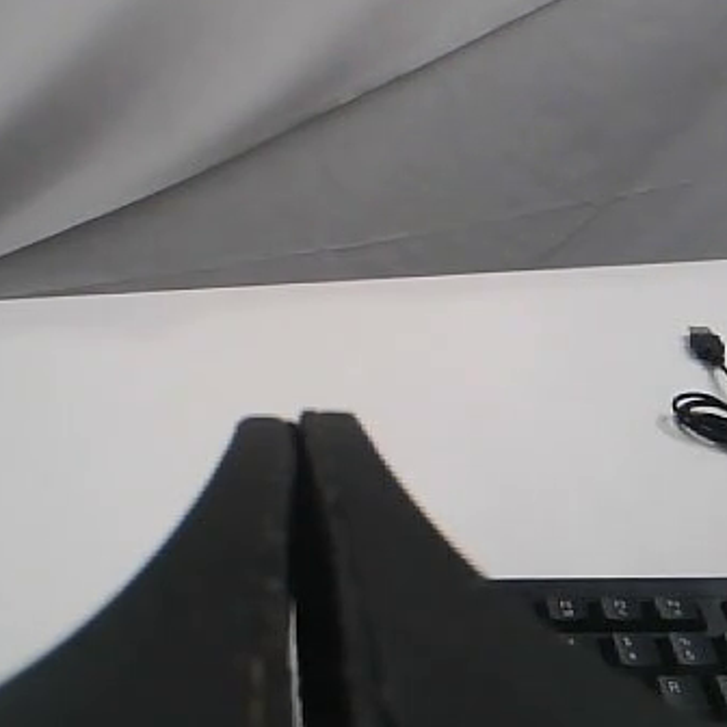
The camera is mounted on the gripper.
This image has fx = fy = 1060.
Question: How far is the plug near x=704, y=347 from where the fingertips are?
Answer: 341 millimeters

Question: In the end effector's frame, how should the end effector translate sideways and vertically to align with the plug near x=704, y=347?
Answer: 161 millimeters to the right, then 111 millimeters down

